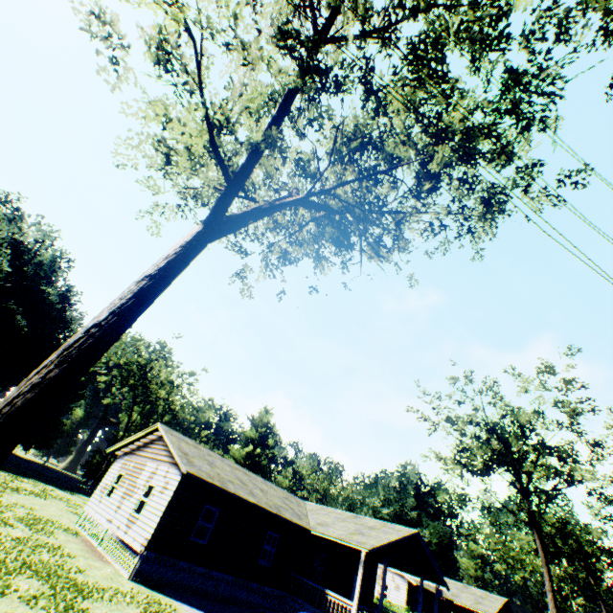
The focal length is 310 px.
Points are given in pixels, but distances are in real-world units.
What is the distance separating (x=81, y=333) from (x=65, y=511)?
91.0 ft

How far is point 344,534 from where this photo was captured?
1900 centimetres

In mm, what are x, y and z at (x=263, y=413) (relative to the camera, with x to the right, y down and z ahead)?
(-8987, 22518, 64625)

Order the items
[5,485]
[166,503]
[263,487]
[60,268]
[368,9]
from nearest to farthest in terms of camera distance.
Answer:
[368,9]
[166,503]
[263,487]
[5,485]
[60,268]

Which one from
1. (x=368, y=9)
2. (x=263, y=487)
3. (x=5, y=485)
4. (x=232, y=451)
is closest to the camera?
(x=368, y=9)

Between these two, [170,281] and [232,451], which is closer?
[170,281]

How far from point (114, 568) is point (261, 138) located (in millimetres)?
19297

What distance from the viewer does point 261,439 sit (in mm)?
64062

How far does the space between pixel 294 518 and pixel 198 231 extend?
19.7 meters

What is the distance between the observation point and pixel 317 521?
21.6m

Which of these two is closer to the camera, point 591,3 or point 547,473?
point 591,3

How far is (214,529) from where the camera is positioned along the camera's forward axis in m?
16.6

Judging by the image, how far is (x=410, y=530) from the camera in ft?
68.4

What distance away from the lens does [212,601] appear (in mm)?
15320

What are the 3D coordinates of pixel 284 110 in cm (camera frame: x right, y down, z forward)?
(-60, -547, 855)

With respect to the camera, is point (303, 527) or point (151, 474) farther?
point (303, 527)

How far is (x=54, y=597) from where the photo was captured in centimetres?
895

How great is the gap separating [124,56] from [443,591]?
56792mm

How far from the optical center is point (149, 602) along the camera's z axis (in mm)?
11531

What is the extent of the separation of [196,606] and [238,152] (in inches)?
774

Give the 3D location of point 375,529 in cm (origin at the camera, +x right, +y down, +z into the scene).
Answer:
(466, 1495, 2058)

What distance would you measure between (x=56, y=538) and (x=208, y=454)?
814 centimetres

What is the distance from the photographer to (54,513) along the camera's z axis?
20891 mm
